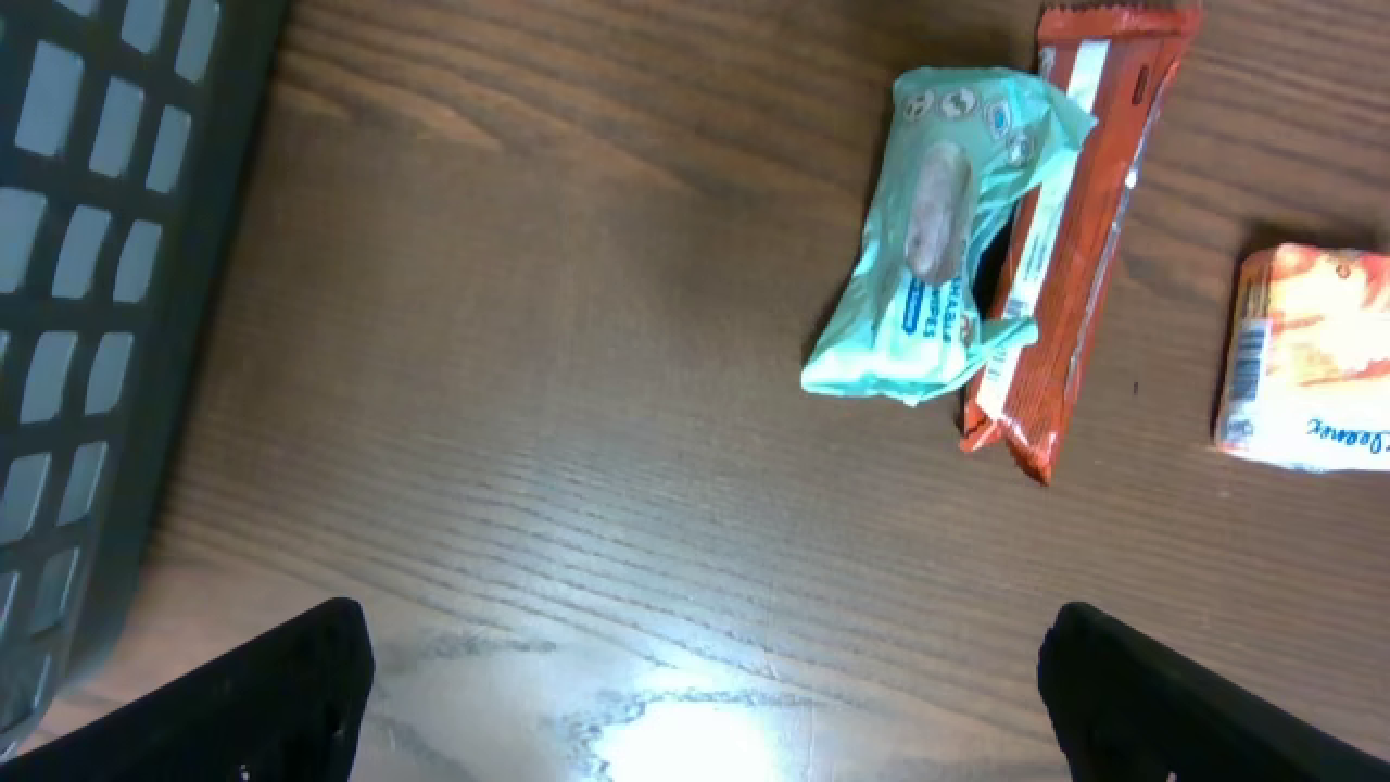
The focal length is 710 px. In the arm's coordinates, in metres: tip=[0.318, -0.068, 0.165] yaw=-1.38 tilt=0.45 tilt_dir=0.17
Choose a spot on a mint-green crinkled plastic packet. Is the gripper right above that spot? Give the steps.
Mint-green crinkled plastic packet: at (991, 129)
Going straight down, the gripper lands at: (692, 477)
Error right in the picture: about 0.094 m
Error up in the picture: about 0.116 m
Picture right, in the arm's axes = (cos(yaw), sin(yaw)) = (cos(-1.38), sin(-1.38)) = (0.190, -0.982)
Picture up, in the arm's axes = (-sin(yaw), cos(yaw)) = (0.982, 0.190)
Move = error right * picture right + error up * picture up = 0.094 * (0.190, -0.982) + 0.116 * (0.982, 0.190) = (0.132, -0.070) m
New position = tip + move = (0.318, -0.068) + (0.132, -0.070) = (0.450, -0.138) m
Length of the move = sqrt(0.132^2 + (-0.070)^2) = 0.149 m
Lined up (within 0.02 m)? 0.149 >= 0.02, so no
